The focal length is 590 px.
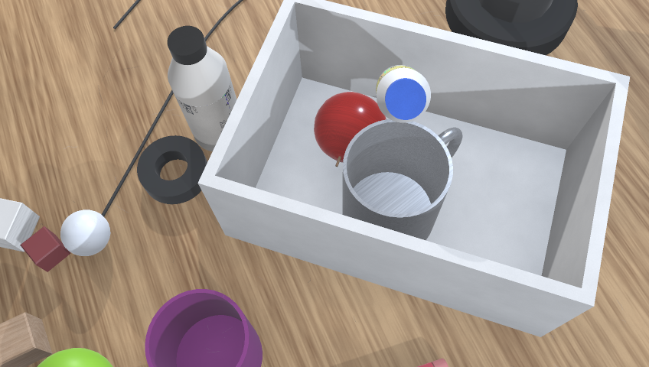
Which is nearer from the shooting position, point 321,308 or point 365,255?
point 365,255

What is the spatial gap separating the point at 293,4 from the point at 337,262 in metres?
0.23

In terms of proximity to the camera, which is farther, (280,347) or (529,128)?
(529,128)

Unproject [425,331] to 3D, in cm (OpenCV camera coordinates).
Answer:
(9.0, 13.1, 52.4)

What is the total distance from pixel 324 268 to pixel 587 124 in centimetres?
27.3

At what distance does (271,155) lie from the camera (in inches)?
23.48

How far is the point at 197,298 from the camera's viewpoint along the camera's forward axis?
47.1 cm

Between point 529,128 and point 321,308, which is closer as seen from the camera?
point 321,308

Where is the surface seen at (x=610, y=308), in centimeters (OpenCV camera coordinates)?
(25.5, 11.1, 52.8)

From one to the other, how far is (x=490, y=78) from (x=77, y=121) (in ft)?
1.37

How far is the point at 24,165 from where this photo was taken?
602 millimetres

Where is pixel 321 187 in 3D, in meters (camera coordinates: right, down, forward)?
(-0.003, 0.004, 0.581)

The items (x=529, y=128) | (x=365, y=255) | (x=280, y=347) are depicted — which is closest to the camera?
(x=365, y=255)

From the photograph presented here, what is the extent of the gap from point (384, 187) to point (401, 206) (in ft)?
0.08

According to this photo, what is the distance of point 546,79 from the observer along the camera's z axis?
50.9cm

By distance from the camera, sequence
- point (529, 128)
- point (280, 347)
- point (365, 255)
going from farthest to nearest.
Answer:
point (529, 128) > point (280, 347) > point (365, 255)

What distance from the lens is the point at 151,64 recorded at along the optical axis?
2.132 feet

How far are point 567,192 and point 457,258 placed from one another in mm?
171

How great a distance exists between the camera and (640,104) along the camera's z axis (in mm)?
614

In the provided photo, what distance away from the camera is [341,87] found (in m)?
0.63

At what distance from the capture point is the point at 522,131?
1.929 feet

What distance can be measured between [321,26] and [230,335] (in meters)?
0.29

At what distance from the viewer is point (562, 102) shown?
528 mm
